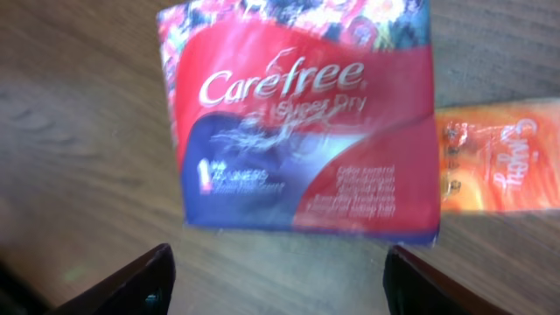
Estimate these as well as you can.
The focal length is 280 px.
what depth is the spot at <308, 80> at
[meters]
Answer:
0.116 meters.
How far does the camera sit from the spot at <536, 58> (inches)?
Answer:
5.4 inches.
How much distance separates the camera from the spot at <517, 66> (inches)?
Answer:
5.5 inches.
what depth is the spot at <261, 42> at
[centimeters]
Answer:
12.4 centimeters.
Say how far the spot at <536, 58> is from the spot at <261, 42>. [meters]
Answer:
0.135 meters.
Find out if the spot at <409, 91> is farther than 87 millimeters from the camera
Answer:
Yes.
